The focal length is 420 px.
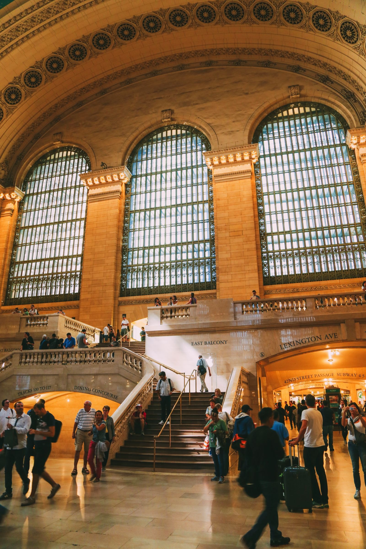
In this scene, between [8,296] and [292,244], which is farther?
[8,296]

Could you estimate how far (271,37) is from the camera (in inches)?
958

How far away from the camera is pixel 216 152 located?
75.9 feet

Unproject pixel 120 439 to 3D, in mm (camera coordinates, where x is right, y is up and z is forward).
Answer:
(-1533, -4045, 10219)

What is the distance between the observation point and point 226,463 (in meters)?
7.66

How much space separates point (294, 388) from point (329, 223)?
11.8 metres

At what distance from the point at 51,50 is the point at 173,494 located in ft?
87.3

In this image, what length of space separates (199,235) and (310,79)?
11.1 meters

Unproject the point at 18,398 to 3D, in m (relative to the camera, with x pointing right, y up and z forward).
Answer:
(-5.94, -4.46, 15.05)

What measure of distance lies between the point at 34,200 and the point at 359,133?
19.8 metres

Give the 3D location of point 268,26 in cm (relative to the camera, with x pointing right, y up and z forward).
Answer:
(491, 1423, 2392)

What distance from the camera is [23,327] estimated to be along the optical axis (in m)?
19.0

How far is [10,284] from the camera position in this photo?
25.5 meters

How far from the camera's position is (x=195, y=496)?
6.35 meters

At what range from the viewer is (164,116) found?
25703 mm

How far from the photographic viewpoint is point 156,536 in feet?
15.1

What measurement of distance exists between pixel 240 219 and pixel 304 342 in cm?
904

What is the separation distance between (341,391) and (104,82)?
81.1ft

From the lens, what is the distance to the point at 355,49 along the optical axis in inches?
848

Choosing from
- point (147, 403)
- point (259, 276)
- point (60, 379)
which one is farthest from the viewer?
point (259, 276)

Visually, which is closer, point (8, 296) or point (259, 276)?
point (259, 276)

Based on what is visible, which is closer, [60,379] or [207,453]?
[207,453]

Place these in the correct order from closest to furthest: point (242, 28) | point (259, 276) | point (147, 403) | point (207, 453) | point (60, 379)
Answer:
point (207, 453)
point (147, 403)
point (60, 379)
point (259, 276)
point (242, 28)
